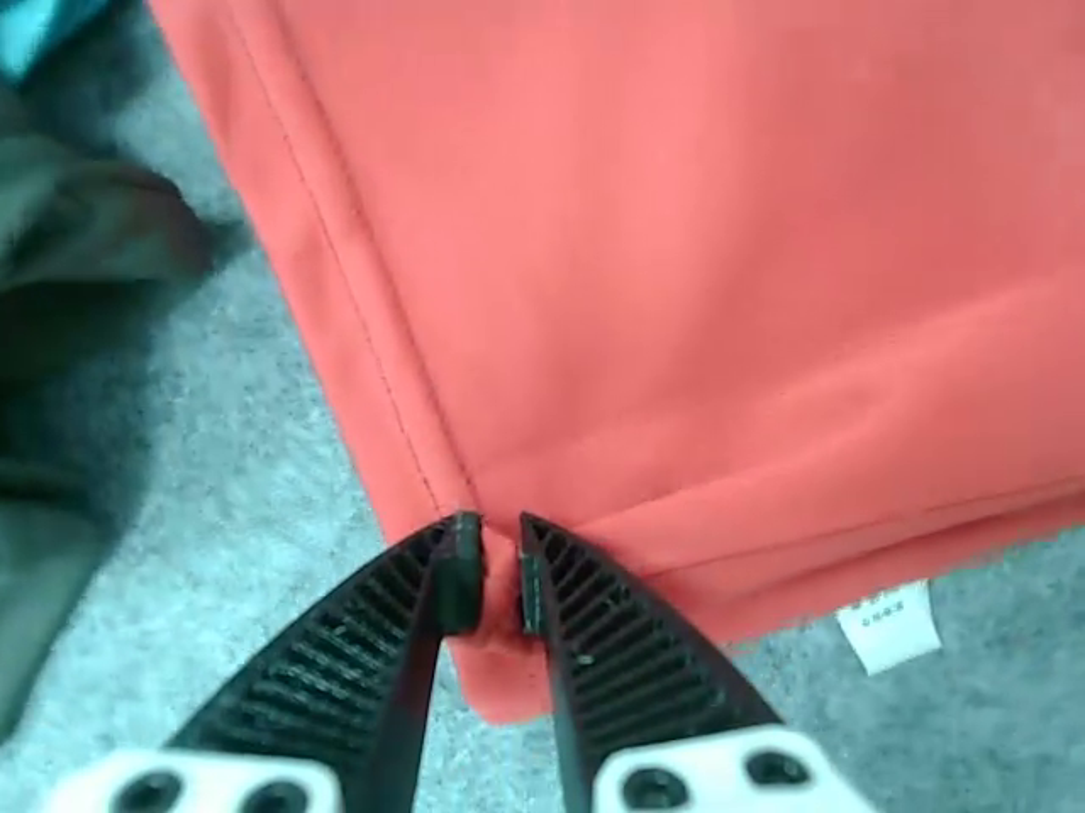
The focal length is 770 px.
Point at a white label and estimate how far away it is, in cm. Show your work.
Position in the image: (890, 619)
Opposite edges: (849, 644), (931, 612)
Size in pixels = sqrt((931 - 849)**2 + (644 - 612)**2) = 88 px
Real size ~ 1.6 cm
Distance from the camera = focal length * real size / size in pixels = 770 * 1.6 / 88 = 14.0 cm
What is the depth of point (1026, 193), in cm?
11.7
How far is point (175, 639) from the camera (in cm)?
14.9
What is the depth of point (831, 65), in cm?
11.7
